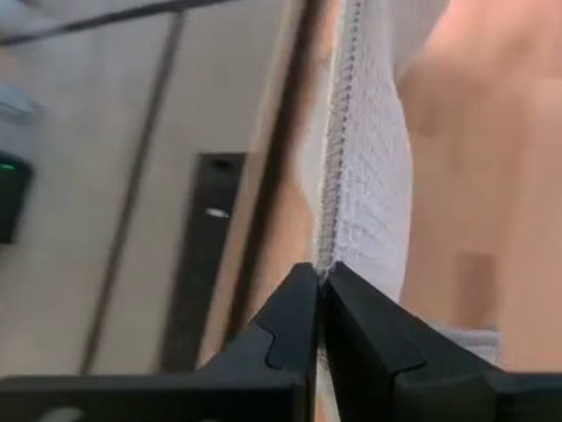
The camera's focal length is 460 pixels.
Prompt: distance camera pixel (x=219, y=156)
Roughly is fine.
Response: 1.7 metres

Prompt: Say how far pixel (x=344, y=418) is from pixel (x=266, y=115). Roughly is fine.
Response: 0.4 metres

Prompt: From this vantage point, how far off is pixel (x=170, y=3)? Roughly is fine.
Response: 2.1 metres

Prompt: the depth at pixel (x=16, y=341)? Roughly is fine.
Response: 2.2 metres

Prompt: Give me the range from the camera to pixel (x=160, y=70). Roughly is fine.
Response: 2.0 metres

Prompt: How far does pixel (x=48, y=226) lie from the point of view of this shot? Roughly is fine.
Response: 2.3 metres

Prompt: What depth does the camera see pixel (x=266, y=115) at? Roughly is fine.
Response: 0.5 metres

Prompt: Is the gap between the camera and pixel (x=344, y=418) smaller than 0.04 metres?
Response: no

